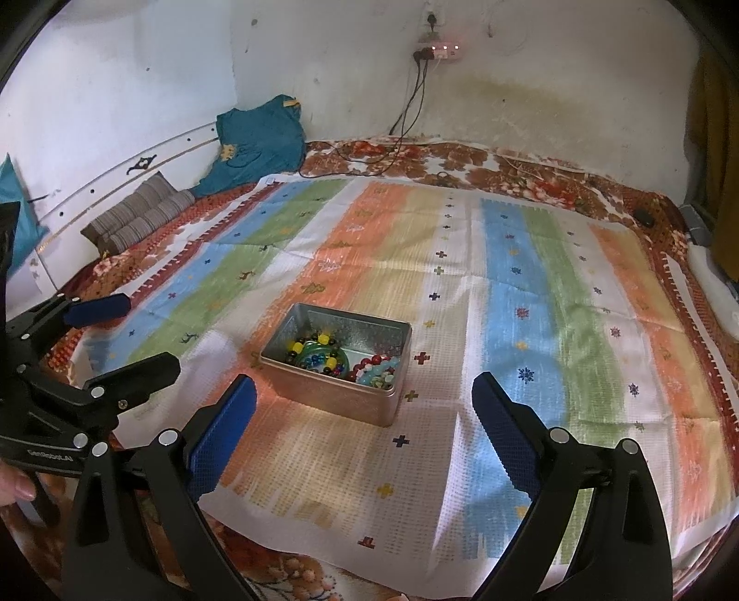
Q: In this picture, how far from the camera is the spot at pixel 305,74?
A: About 90.2 centimetres
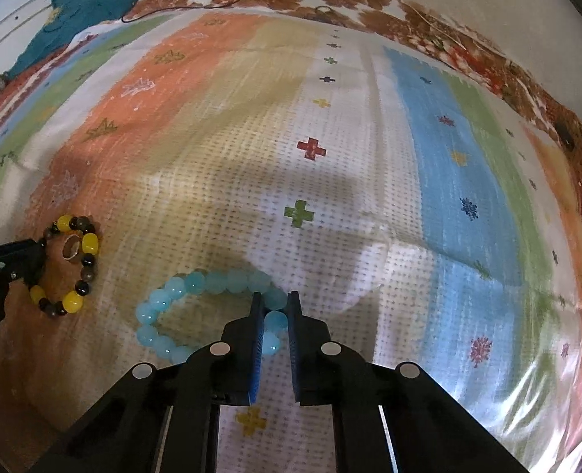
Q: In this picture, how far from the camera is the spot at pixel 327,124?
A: About 18.2 centimetres
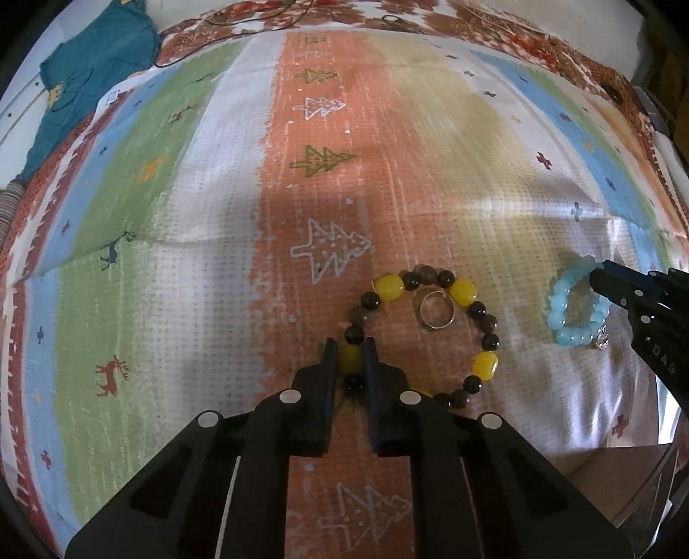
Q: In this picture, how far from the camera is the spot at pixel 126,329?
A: About 10.8 centimetres
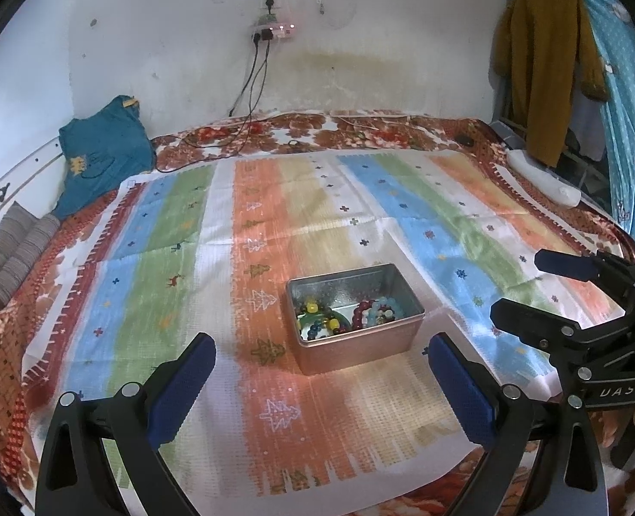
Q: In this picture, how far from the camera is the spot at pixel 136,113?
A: About 80.6 centimetres
